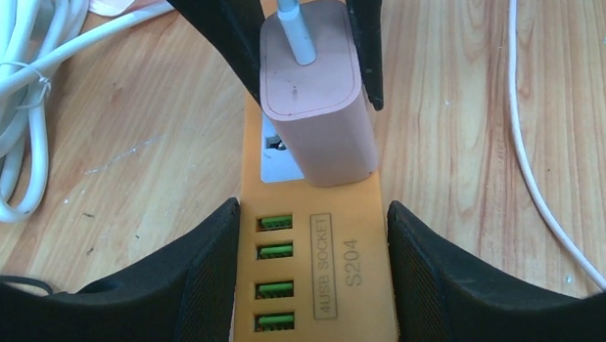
> What's the distance to point x=592, y=184 from the camera position?
From where the picture was taken, point x=592, y=184 is about 15.1 cm away.
> Depth of point x=592, y=78 from the viewer?
From the viewpoint of this photo, point x=592, y=78 is 17.0 cm away.
> Can you tell me which is farther away, point x=79, y=219 or point x=590, y=154?
Of the two, point x=79, y=219 and point x=590, y=154, the farther is point x=79, y=219.
> I need to know: is point x=462, y=128 nearer the camera than point x=226, y=144 is?
Yes
> what is distance of point x=209, y=180 to the camera
Point x=209, y=180 has a depth from the camera of 19.4 cm.
